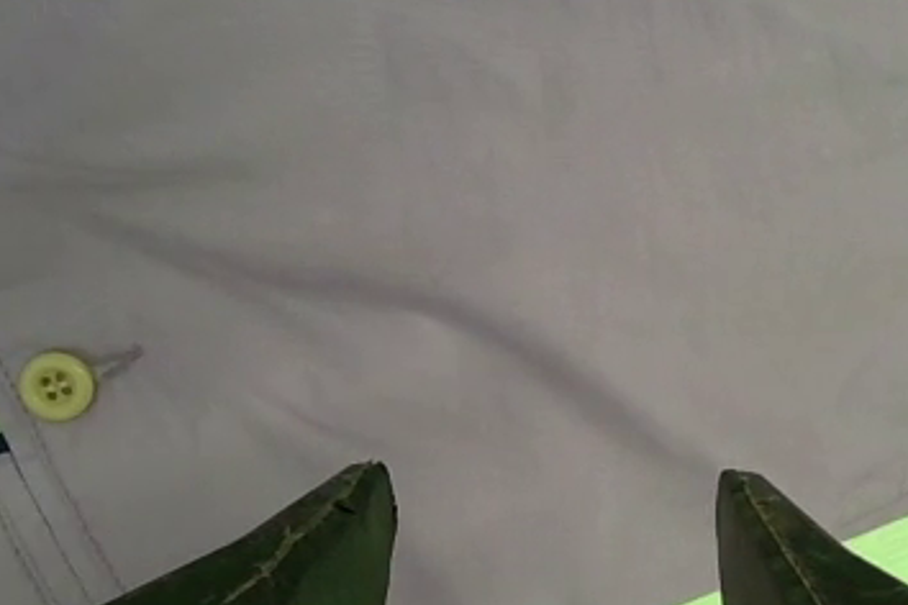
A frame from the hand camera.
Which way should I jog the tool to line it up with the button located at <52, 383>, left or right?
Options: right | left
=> left
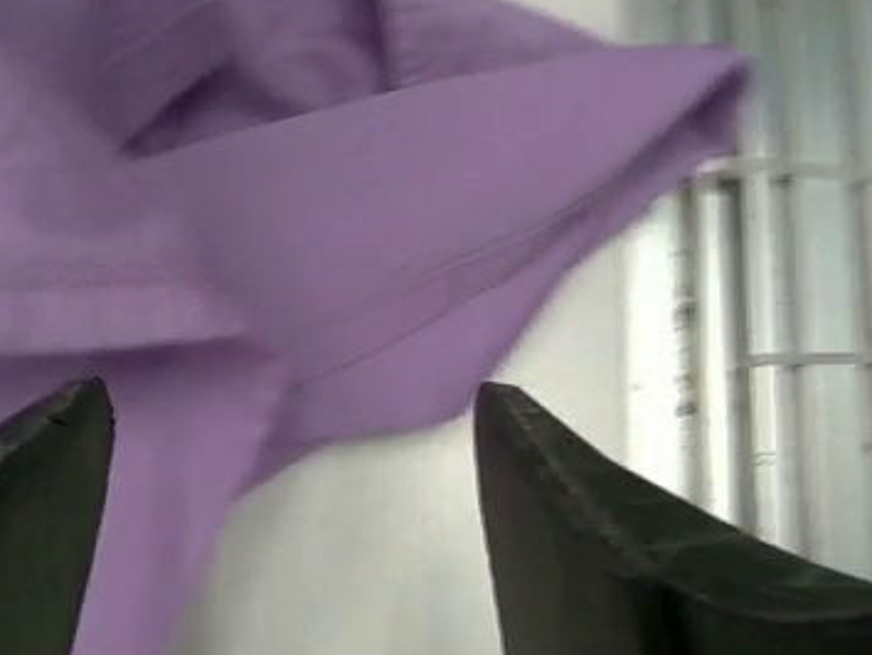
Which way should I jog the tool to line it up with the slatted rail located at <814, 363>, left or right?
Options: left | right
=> right
